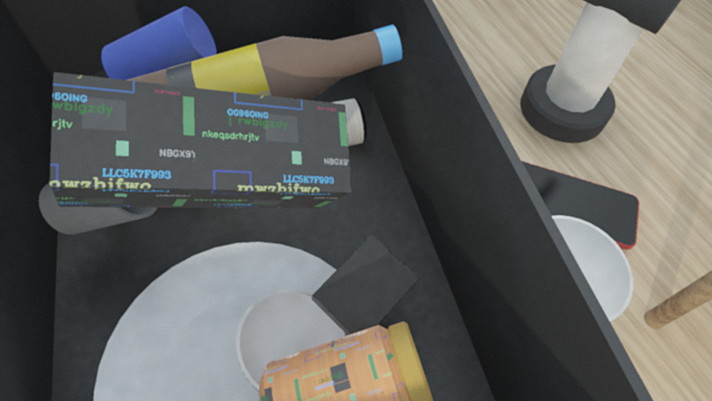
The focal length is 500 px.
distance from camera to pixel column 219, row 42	25.2 in
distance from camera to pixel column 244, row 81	15.6 in
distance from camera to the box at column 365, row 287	16.6 in
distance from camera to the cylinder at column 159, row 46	16.2 in
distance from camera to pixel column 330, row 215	21.9 in
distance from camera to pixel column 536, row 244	12.6 in
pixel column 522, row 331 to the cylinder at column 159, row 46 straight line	14.4 in
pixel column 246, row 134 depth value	13.7 in
